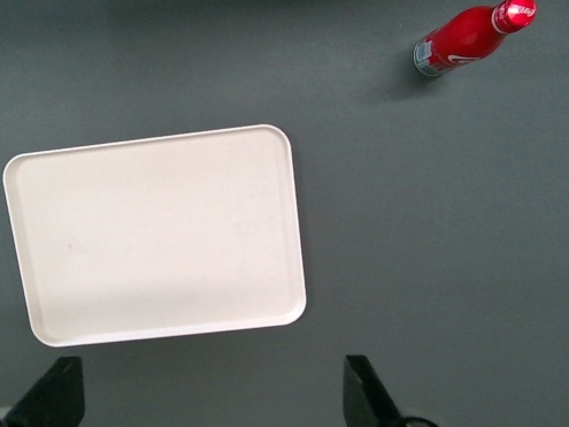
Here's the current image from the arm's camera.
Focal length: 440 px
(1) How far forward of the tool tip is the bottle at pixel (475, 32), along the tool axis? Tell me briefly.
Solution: Still 29 cm.
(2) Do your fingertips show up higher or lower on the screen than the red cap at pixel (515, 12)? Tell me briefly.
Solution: In the picture, the fingertips appear lower than the red cap at pixel (515, 12).
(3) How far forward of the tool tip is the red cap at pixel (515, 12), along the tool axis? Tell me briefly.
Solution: Still 25 cm.
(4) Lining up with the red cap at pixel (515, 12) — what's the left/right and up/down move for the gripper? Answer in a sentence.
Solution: The move is 25 cm right and 19 cm up.
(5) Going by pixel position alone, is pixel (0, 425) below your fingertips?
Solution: Yes.
